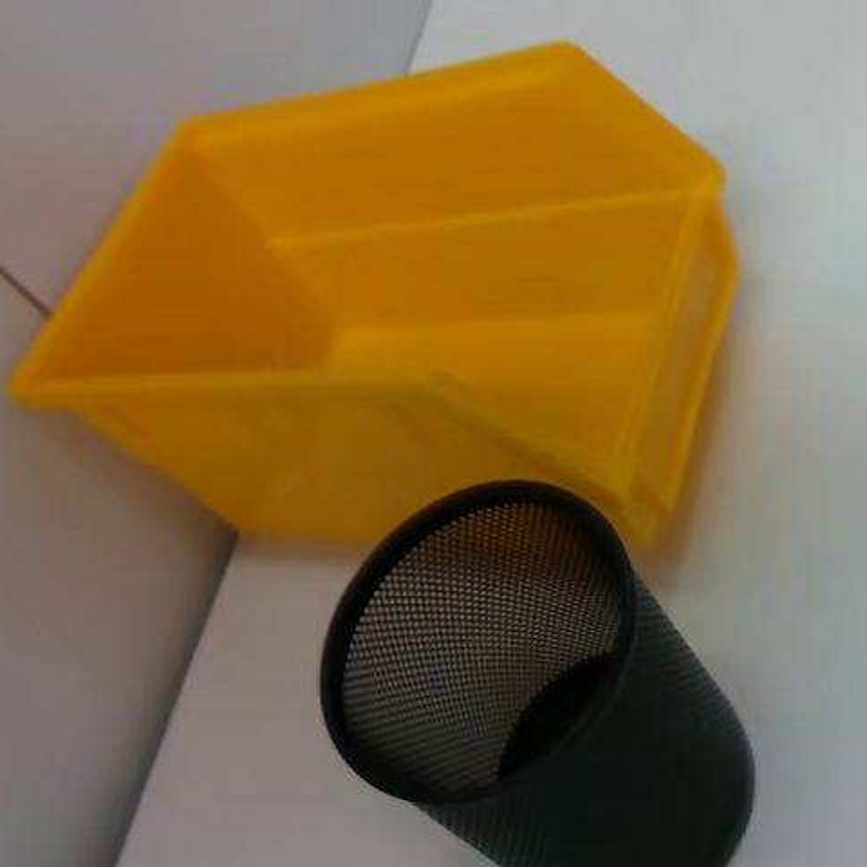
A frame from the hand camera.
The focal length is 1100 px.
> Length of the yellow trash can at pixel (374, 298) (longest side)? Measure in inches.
9.5 inches.
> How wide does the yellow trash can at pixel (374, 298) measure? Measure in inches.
6.6 inches.
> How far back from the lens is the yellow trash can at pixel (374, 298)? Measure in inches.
19.5 inches.
